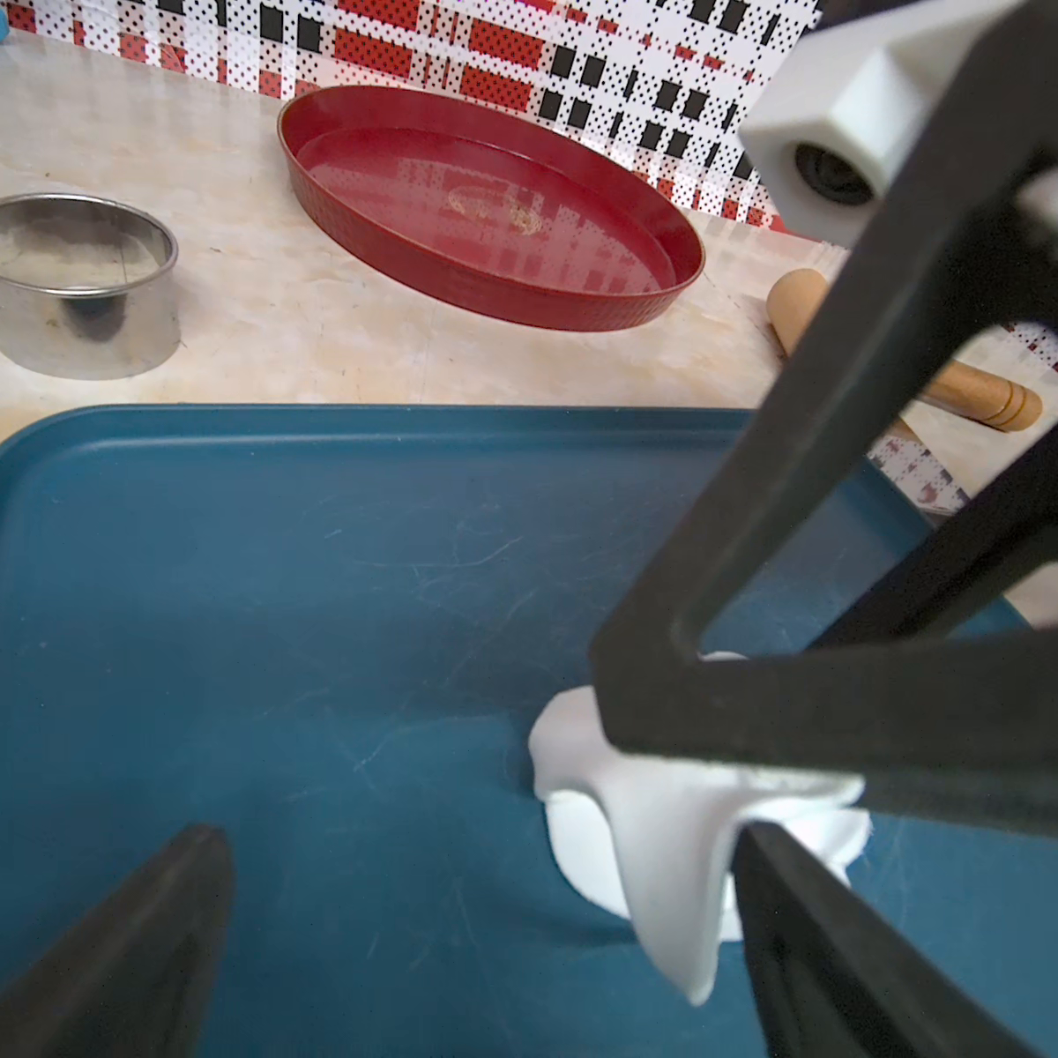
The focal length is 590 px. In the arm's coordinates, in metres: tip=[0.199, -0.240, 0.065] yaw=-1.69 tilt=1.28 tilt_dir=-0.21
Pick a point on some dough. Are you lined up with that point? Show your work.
Dough: pixel (665, 861)
Where the gripper would land if it went straight down: (410, 942)
Offset right in the image ≈ 0.037 m
Offset up in the image ≈ 0.003 m
Image right, in the arm's axes = (cos(yaw), sin(yaw)) = (cos(-1.69), sin(-1.69)) = (-0.119, -0.993)
Image up, in the arm's axes = (-sin(yaw), cos(yaw)) = (0.993, -0.119)
Move = offset right × image right + offset up × image up = 0.037 × (-0.119, -0.993) + 0.003 × (0.993, -0.119) = (-0.001, -0.037) m
Goal = tip + move = (0.199, -0.240) + (-0.001, -0.037) = (0.198, -0.277) m
Length of the move = √((-0.001)² + (-0.037)²) = 0.037 m
Lined up (within 0.02 m)? 0.037 ≥ 0.02, so no
